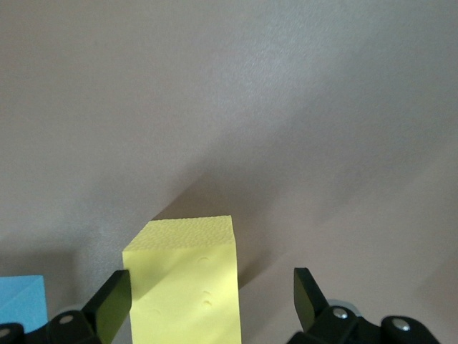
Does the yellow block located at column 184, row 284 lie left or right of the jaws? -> left
